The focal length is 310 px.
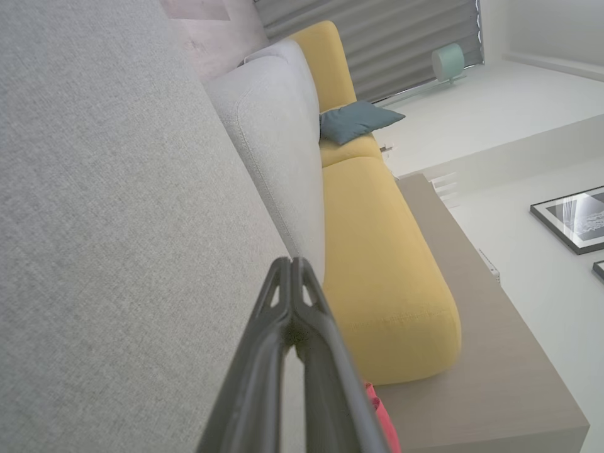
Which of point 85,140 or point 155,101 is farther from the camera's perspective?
point 155,101

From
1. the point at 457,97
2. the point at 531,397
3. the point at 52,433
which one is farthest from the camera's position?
the point at 457,97

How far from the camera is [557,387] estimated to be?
0.788 metres

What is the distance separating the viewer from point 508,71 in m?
2.932

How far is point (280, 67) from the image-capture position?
1235 millimetres

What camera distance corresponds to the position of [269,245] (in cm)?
41.3

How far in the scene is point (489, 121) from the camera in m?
2.209

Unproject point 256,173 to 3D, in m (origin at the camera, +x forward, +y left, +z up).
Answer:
(0.629, 0.093, 0.107)

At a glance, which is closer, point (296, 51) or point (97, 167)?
point (97, 167)

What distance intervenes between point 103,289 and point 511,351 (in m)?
1.107

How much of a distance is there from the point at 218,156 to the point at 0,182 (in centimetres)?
23.3

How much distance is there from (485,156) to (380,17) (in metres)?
2.149

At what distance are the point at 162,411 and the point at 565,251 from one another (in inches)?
71.68

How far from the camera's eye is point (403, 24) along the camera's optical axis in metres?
3.234

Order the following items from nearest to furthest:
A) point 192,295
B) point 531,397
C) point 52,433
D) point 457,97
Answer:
point 52,433
point 192,295
point 531,397
point 457,97

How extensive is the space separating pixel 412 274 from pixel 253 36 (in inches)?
101.87

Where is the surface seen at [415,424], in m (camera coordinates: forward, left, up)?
(0.836, -0.317, -0.553)

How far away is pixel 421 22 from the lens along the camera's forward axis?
3.221 metres

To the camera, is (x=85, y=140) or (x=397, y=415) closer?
(x=85, y=140)

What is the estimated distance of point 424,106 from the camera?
294.5 cm

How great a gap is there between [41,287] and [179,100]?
23.0 cm

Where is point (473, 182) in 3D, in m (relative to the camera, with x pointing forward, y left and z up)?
(2.011, -1.093, 0.282)

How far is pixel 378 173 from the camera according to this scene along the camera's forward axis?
4.919ft
